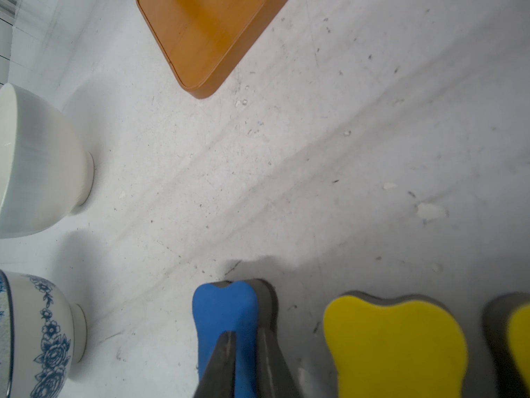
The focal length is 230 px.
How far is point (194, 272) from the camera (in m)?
0.144
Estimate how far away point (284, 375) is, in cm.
7.0
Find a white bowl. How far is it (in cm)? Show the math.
Pixel: (35, 166)
Edges: (20, 236), (49, 104)
Size in the image = sqrt((49 - 20)^2 + (236 - 104)^2) = 135 px
Physical size: about 10.2 cm
Depth = focal length * physical size / size in the image = 230 * 10.2 / 135 = 17.4 cm
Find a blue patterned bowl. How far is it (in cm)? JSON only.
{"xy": [30, 330], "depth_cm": 15.4}
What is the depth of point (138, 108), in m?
0.199
